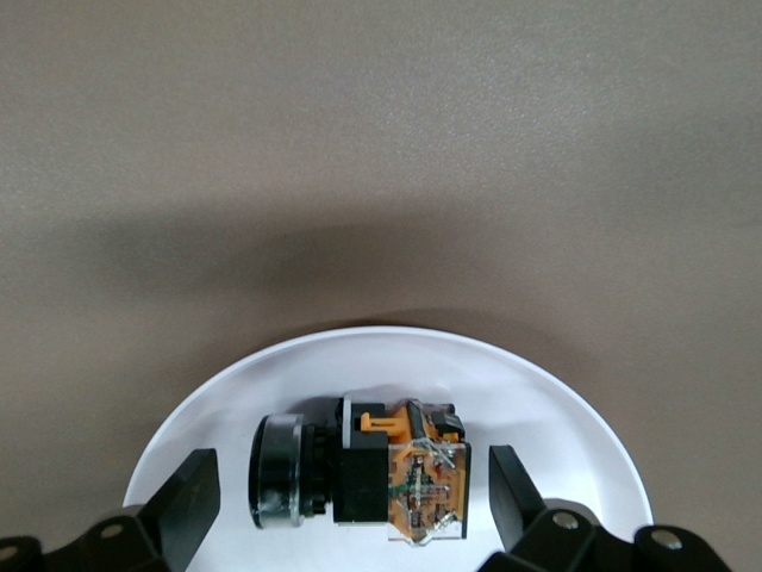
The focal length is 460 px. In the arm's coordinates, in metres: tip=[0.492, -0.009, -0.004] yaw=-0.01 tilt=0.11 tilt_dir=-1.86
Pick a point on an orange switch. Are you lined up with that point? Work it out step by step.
Orange switch: at (363, 471)
Going straight down, the gripper lands at: (353, 455)
Error right in the image ≈ 0.005 m
Error up in the image ≈ 0.012 m, after correcting for the viewing angle (in raw pixels, the point is below the landing spot)
Image right, in the arm's axes = (cos(yaw), sin(yaw)) = (cos(-0.01), sin(-0.01)) = (1.000, -0.010)
Image up, in the arm's axes = (-sin(yaw), cos(yaw)) = (0.010, 1.000)
Move = error right × image right + error up × image up = 0.005 × (1.000, -0.010) + 0.012 × (0.010, 1.000) = (0.005, 0.012) m
Goal = tip + move = (0.492, -0.009) + (0.005, 0.012) = (0.497, 0.003) m
Distance to move = √(0.005² + 0.012²) = 0.013 m
Lined up (within 0.02 m)? 0.013 < 0.02, so yes
